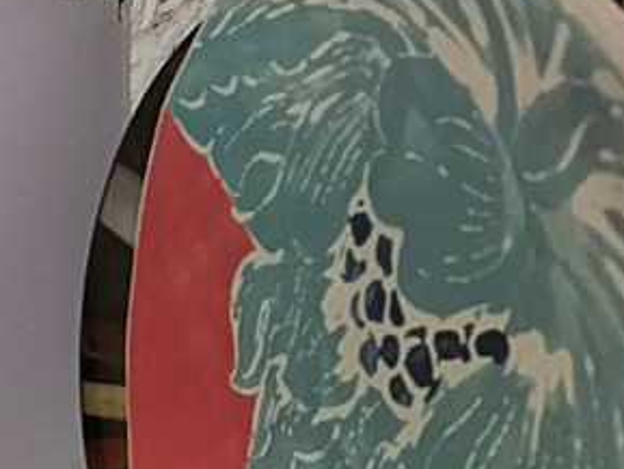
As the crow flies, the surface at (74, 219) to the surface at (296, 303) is 23.9 centimetres.
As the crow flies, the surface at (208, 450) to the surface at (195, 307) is 3.9 centimetres.
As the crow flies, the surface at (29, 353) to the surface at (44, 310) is 2.3 centimetres.
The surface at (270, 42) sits 16.0 centimetres from the camera.
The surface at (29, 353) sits 34.0 centimetres from the camera.
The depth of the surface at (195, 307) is 19.2 centimetres.
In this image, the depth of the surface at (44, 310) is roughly 35.0 centimetres.
